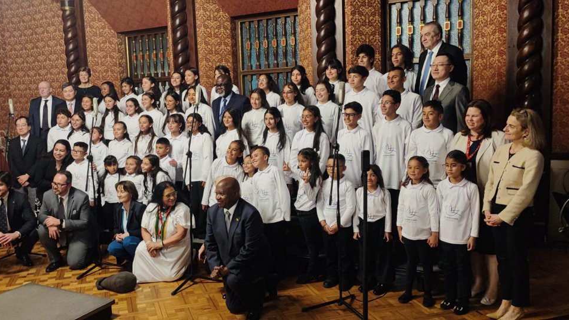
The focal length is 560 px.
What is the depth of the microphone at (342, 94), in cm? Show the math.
Edges: (342, 81), (341, 105)
Actual size across the line of sight ≈ 15.0 cm
Size in the image = √((342 - 341)² + (105 - 81)²) = 24 px
Depth = focal length × actual size / size in the image = 560 × 15.0 / 24 = 350.0 cm
